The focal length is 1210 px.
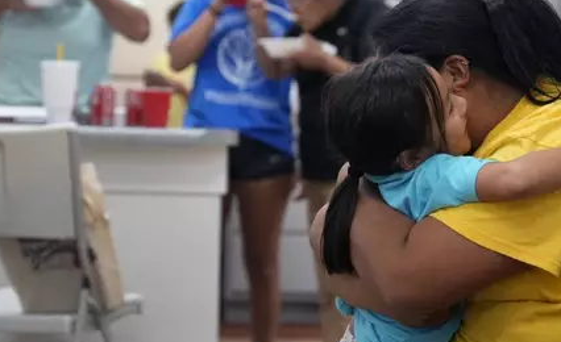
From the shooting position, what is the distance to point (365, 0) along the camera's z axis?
3267 mm

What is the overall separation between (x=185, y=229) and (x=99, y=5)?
0.69 meters

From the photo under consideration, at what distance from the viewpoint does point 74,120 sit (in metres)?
3.14

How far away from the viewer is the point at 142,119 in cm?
321

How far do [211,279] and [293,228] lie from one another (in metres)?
2.08

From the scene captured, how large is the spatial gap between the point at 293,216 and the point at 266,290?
1.72 m

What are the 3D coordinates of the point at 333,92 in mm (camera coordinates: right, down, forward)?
(63, -92, 1423)

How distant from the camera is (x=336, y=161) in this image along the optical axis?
3.06m

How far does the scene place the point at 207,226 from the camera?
10.0 feet

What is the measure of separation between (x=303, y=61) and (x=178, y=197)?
474mm

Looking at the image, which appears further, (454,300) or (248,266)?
(248,266)

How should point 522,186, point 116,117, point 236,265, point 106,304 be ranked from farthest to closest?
point 236,265 > point 116,117 > point 106,304 > point 522,186

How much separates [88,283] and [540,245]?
1508 mm

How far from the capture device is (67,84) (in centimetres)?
303

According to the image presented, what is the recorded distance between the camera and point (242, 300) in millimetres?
5143

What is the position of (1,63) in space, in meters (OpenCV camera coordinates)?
(-0.78, -0.30, 3.41)

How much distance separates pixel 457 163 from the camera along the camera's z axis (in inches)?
52.5

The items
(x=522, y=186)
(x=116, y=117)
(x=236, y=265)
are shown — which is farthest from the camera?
(x=236, y=265)

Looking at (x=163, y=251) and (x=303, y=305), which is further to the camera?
(x=303, y=305)

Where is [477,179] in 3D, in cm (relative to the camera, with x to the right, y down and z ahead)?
(21, 1, 131)

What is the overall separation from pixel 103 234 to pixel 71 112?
1.80 feet

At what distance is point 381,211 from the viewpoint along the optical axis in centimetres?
142

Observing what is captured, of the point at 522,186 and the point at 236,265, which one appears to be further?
the point at 236,265
